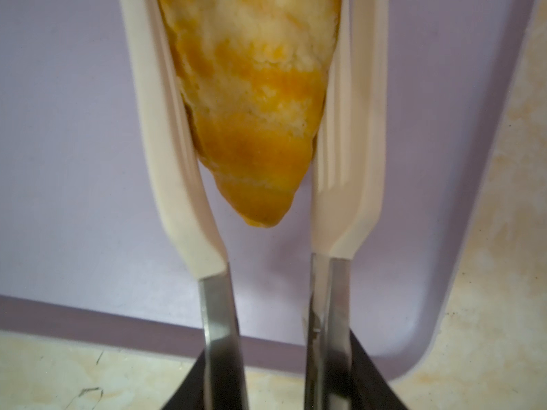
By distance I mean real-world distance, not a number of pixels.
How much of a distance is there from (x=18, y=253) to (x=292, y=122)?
0.475ft

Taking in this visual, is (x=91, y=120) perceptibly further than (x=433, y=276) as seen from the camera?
No

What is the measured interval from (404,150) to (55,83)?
0.587 feet

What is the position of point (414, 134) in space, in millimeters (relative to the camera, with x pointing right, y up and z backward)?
(81, 38, -129)

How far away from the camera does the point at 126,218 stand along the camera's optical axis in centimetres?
11.9

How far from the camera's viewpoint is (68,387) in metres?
0.13

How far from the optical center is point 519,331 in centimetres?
16.1

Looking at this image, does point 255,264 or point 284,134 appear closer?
point 284,134

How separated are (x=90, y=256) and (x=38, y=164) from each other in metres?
0.05

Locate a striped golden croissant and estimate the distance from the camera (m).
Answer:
(255, 106), 0.075 m

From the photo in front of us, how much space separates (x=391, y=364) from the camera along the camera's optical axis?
14.5 cm

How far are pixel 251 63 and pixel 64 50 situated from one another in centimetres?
9.9

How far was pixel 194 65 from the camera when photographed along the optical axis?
0.07 m

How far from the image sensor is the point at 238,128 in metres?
0.08

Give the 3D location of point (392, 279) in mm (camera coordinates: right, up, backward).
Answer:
(73, -43, -140)

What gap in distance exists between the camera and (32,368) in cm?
12.8

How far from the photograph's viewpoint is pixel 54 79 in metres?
0.11

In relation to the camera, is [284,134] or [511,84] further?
[511,84]
